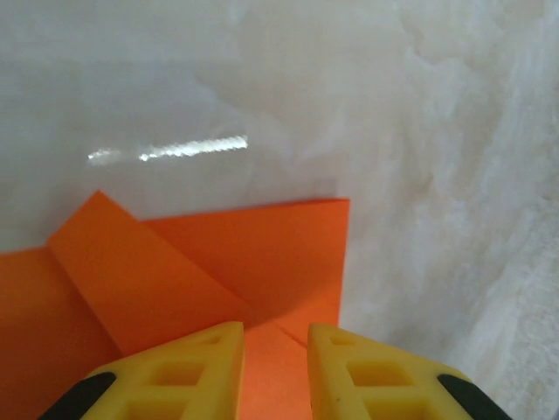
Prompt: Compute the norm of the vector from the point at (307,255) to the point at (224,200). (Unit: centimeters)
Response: 3.2 centimeters.

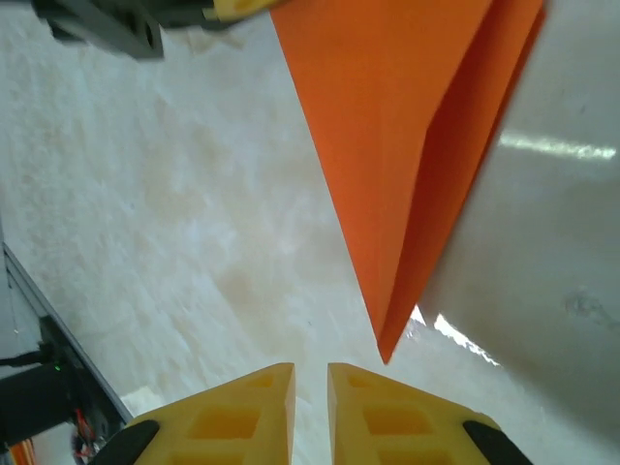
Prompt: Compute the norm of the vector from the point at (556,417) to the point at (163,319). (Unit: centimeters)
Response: 20.2 centimeters.

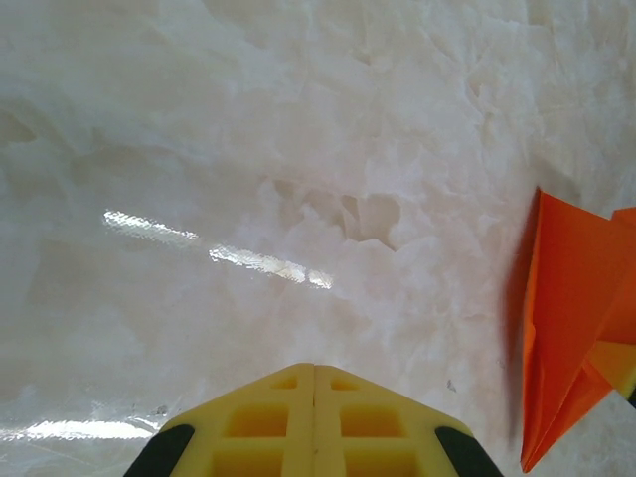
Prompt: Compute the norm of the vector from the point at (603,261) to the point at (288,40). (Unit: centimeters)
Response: 22.3 centimeters.

